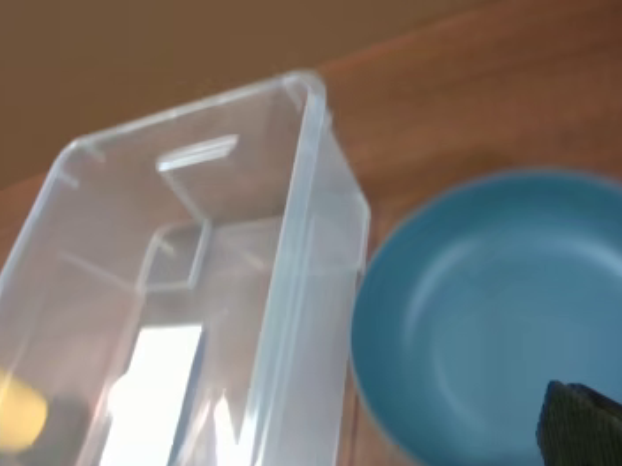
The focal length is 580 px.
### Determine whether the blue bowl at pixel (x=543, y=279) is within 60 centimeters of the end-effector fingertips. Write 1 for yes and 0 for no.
1

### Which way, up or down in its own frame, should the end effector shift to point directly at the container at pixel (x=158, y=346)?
down

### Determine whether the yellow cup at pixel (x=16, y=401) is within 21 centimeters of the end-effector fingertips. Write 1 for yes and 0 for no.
0

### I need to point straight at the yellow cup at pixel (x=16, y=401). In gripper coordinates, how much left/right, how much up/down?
left 20.7 centimeters and down 25.7 centimeters

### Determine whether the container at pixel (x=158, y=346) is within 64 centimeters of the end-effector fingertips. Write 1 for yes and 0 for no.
1

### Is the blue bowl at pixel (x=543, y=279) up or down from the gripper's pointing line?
down

